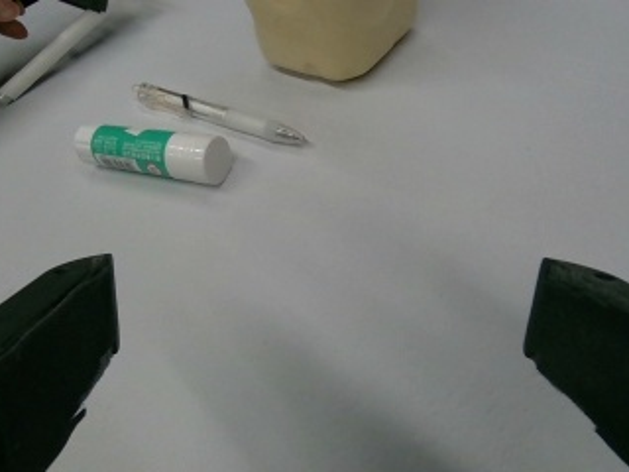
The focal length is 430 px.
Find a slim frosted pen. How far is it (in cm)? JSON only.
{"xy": [160, 99], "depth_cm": 28.5}
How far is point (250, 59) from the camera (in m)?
0.298
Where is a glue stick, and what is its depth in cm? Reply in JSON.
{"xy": [179, 156], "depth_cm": 22.2}
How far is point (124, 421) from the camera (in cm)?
17.0
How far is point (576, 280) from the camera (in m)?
0.076
